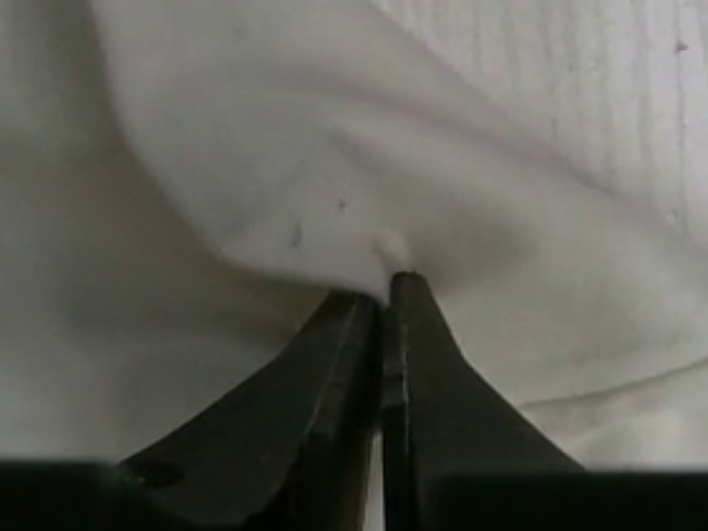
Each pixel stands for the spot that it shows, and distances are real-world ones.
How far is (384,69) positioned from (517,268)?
3.7cm

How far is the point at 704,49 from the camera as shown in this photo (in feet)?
0.504

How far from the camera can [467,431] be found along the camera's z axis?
8.9cm

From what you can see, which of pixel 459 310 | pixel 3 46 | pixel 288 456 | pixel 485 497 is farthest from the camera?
pixel 459 310

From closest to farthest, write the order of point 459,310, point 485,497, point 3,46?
point 485,497
point 3,46
point 459,310

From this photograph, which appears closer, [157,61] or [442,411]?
[442,411]

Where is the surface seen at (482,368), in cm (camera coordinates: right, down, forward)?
(2.1, 1.7, 16.2)

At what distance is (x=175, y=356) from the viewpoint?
15.5cm

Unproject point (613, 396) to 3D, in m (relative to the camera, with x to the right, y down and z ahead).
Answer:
(0.044, 0.022, 0.167)

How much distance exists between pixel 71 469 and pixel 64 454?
13.0cm

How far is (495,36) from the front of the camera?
0.146 metres

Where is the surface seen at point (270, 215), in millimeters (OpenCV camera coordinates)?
(-12, -7, 144)

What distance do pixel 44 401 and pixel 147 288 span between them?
0.080 ft

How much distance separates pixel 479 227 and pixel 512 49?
2.8 cm

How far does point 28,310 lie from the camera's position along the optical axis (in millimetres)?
149

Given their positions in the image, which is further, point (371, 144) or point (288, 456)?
point (371, 144)

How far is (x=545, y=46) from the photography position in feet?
0.487

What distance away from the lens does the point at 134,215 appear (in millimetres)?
144

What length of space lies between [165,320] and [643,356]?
0.254ft

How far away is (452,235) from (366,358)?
0.038 metres

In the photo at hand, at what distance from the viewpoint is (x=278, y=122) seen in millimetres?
140

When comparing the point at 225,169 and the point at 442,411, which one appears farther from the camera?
the point at 225,169

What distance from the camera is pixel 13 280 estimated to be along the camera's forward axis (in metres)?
0.147
